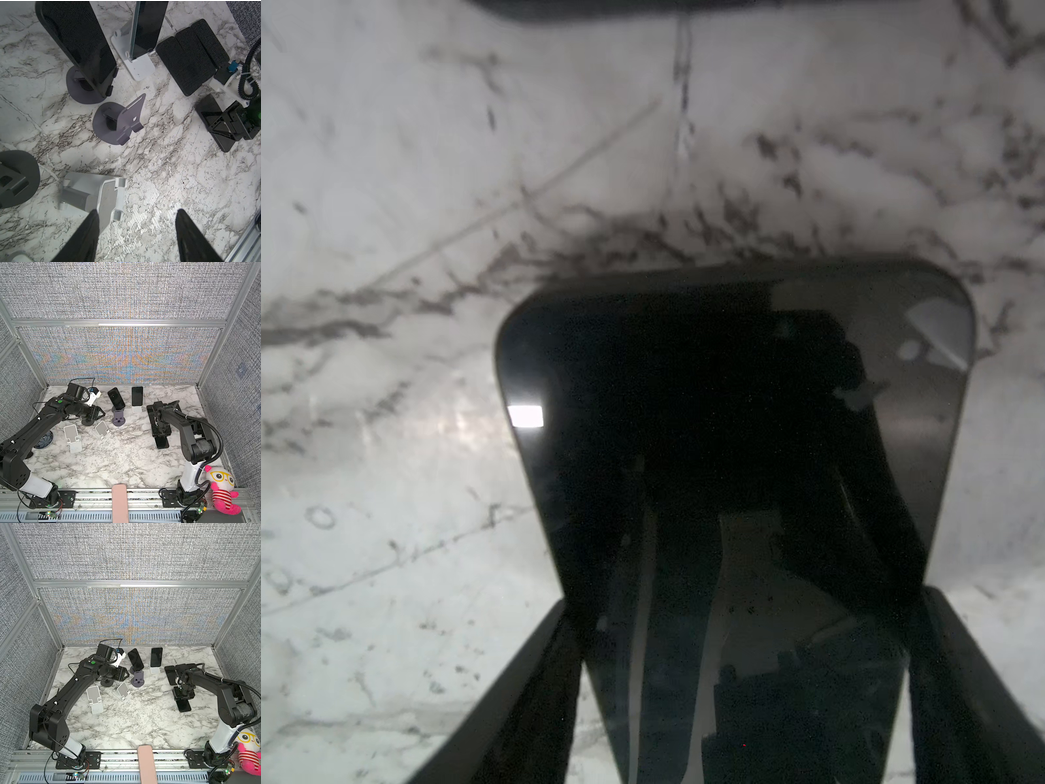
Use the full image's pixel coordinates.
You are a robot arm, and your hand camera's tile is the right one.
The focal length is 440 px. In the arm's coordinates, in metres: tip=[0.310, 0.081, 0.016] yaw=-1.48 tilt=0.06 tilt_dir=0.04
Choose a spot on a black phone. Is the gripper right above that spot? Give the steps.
Black phone: pixel (735, 379)
Going straight down, the gripper lands at: (708, 626)
Error right in the picture ≈ 0.004 m
Error up in the picture ≈ 0.058 m
Picture right, in the arm's axes = (cos(yaw), sin(yaw)) = (cos(-1.48), sin(-1.48)) = (0.091, -0.996)
Picture up, in the arm's axes = (-sin(yaw), cos(yaw)) = (0.996, 0.091)
Move = error right · picture right + error up · picture up = 0.004 · (0.091, -0.996) + 0.058 · (0.996, 0.091) = (0.058, 0.001) m
Target = tip + move = (0.310, 0.081) + (0.058, 0.001) = (0.368, 0.082) m
Length of the move = √(0.058² + 0.001²) = 0.058 m
Lined up (within 0.02 m)? 0.058 ≥ 0.02, so no
